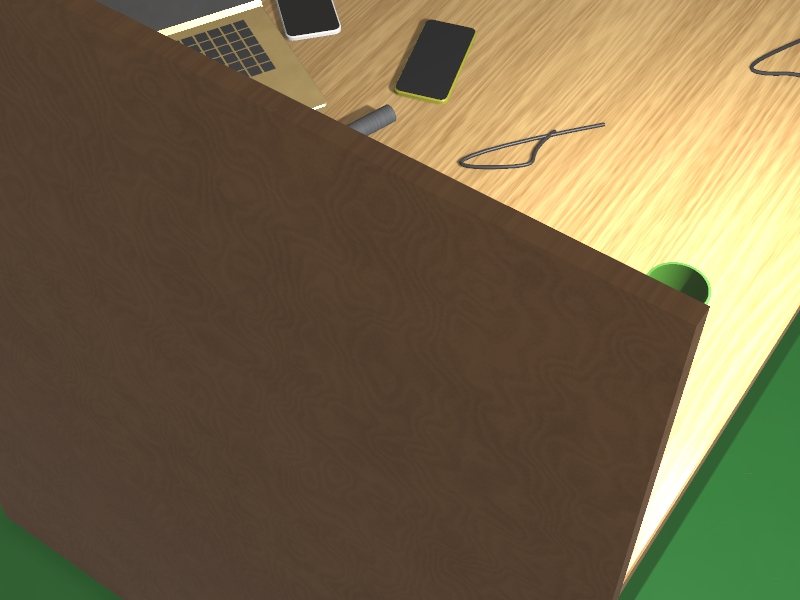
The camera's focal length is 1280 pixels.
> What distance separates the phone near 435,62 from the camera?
Roughly 172 cm.
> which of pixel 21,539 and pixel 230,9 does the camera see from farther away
Pixel 21,539, by depth.
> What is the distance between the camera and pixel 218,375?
Around 134 cm.
